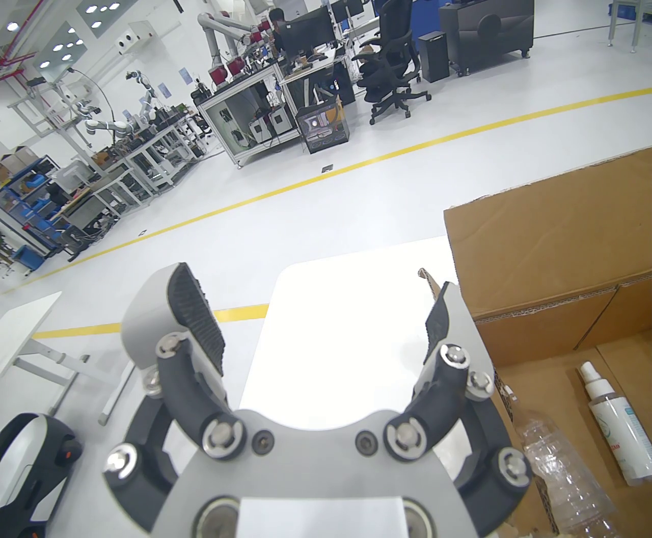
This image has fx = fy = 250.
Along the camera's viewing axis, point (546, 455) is 0.26 m out.
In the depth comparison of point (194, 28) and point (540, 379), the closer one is point (540, 379).
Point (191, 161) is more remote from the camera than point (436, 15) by 1.77 m.
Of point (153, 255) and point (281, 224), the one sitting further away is point (153, 255).
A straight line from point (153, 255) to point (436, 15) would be 4.55 m long.
